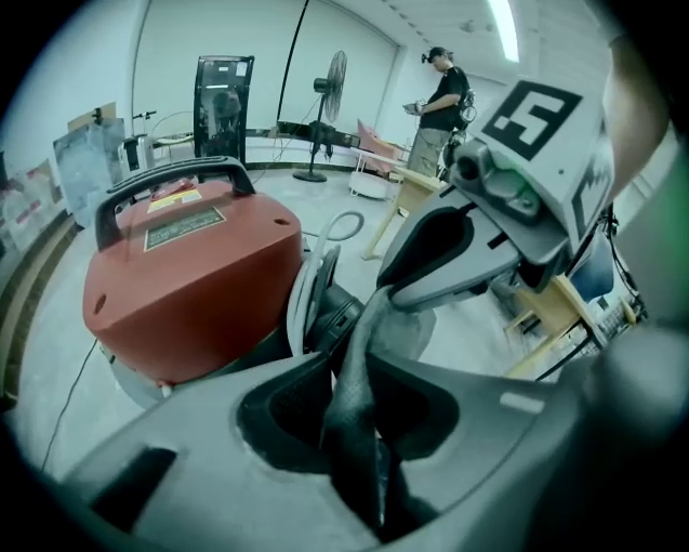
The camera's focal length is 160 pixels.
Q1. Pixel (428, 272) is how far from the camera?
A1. 111 millimeters

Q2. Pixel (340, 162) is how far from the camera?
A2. 2341 millimeters

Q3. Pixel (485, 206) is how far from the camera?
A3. 89 millimeters

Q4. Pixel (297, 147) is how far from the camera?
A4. 1800 millimeters

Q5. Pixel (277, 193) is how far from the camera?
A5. 1240 millimeters

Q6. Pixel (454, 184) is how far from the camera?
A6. 112 millimeters

